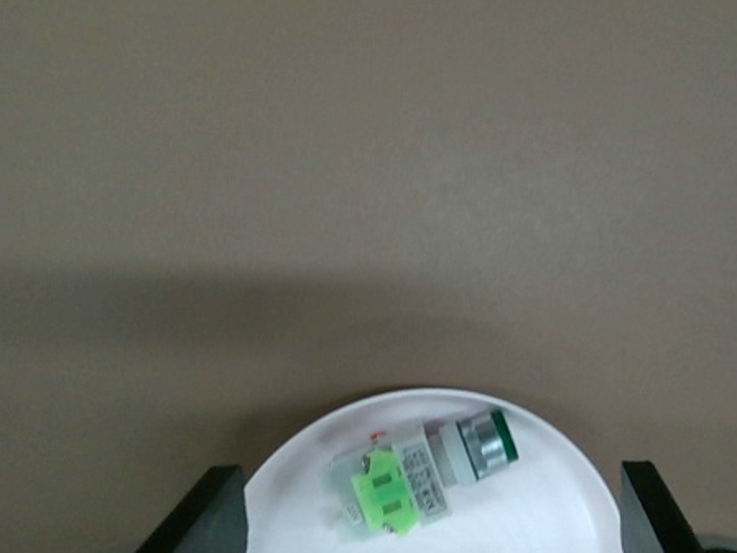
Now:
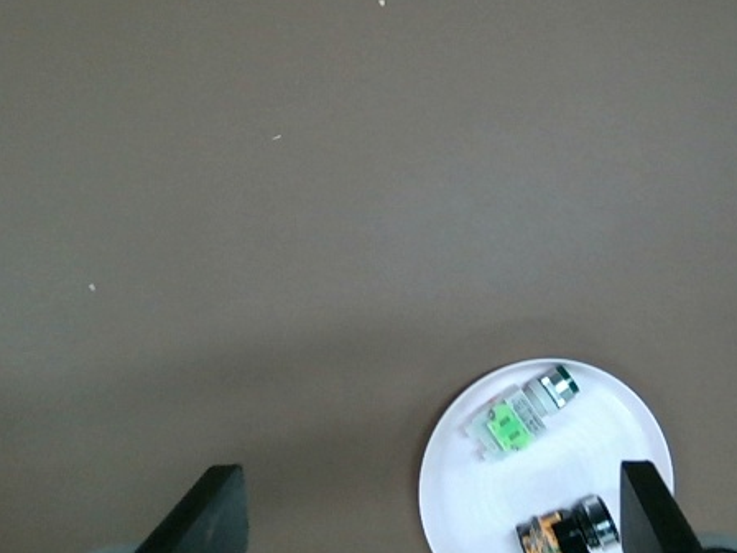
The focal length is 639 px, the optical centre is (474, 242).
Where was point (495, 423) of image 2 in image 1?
[366, 480]
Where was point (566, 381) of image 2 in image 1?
[501, 437]
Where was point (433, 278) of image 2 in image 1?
[335, 220]
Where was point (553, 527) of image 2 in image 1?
out of view
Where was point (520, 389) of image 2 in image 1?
[423, 432]
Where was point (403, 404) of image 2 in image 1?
[233, 406]
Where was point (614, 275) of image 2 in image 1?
[618, 290]
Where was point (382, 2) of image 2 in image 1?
out of view
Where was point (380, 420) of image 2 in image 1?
[188, 423]
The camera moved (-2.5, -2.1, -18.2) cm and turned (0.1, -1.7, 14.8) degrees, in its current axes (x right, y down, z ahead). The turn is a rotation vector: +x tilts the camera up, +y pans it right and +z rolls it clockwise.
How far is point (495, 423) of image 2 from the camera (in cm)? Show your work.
In image 1: (366, 480)
Lens distortion: small
Corrected for the turn = (366, 480) rotated by (-0.1, 1.7, -14.8) degrees = (449, 498)
Parallax in y = 498 − 423 = 75 px
Pixels from centre = 498 − 242 = 256 px
Depth = (focal length × move down − pixels from centre × move ahead) ÷ parallax = (639 × (-2.1) − 256 × (-18.2)) ÷ 75 = (-1341.9 − (-4659.2)) ÷ 75 = 3317.3 ÷ 75 = 44.2 cm
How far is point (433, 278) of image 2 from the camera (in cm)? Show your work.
In image 1: (335, 220)
Lens distortion: small
Corrected for the turn = (335, 220) rotated by (-0.1, 1.7, -14.8) degrees = (354, 255)
Parallax in x = 354 − 433 = -79 px
Pixels from centre = 354 − 474 = -120 px
Depth = (focal length × move right − pixels from centre × move ahead) ÷ parallax = (639 × (-2.5) − (-120) × (-18.2)) ÷ (-79) = (-1597.5 − 2184) ÷ (-79) = -3781.5 ÷ (-79) = 47.9 cm
